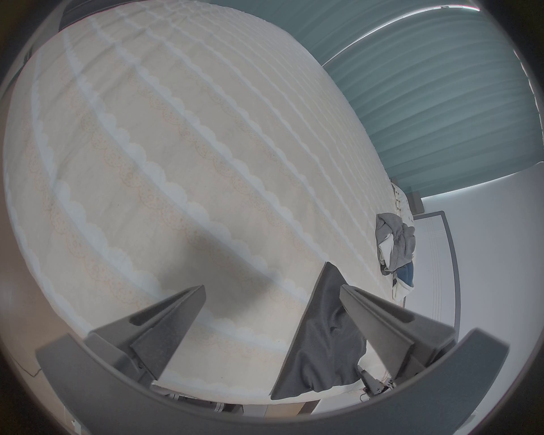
Q1. Has the spot at (223, 128) got more than 70 mm of space between it and the camera?
A1. yes

Q2. I'm trying to figure out if the spot at (159, 241) or the spot at (303, 270) is closer to the camera. Which?
A2. spot at (159, 241)

Q3. Compute the depth of the spot at (323, 102) in camera coordinates. Use millimetres. Just the number.
A3. 420

Q4. Where along the depth axis is the spot at (342, 338), counting from the camera? Use millimetres. Just the number.
A4. 201

Q5. Quick one: depth of the spot at (267, 324)? Use millimetres. Just the number.
A5. 154

Q6. Using depth, how far is the spot at (223, 128) from the spot at (267, 324)? Use millimetres. Just the number.
A6. 251

